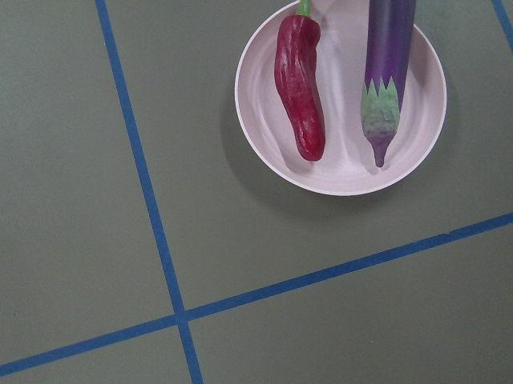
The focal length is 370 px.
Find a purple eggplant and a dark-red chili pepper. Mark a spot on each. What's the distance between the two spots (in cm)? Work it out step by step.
Purple eggplant: at (389, 48), depth ≈ 32.9 cm
Dark-red chili pepper: at (298, 84), depth ≈ 33.6 cm
Difference across the image ≈ 8.5 cm
Depth difference = 33.6 − 32.9 = 0.7 cm
Total distance = √(difference across the image² + depth difference²) = √(8.5² + 0.7²) = 8.5 cm
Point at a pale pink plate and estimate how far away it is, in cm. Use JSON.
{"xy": [345, 105], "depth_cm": 37.0}
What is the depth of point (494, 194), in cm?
36.5
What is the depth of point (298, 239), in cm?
36.1
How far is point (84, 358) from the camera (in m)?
0.349
